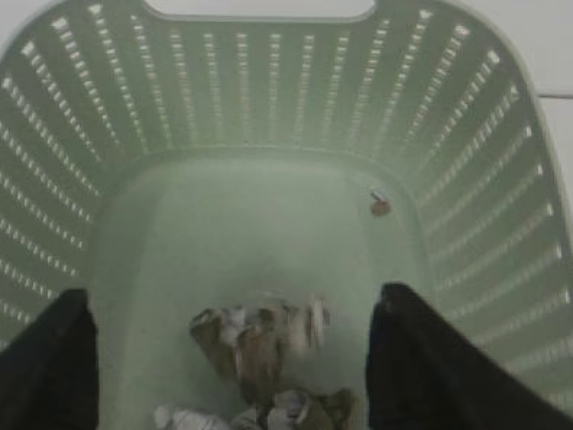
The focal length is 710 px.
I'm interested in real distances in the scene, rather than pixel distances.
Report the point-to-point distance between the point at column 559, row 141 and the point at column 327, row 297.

0.11 m

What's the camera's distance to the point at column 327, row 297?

0.26 m

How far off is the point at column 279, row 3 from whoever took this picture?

0.31 m

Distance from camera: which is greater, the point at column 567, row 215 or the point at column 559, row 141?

The point at column 559, row 141

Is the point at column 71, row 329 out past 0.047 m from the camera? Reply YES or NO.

YES

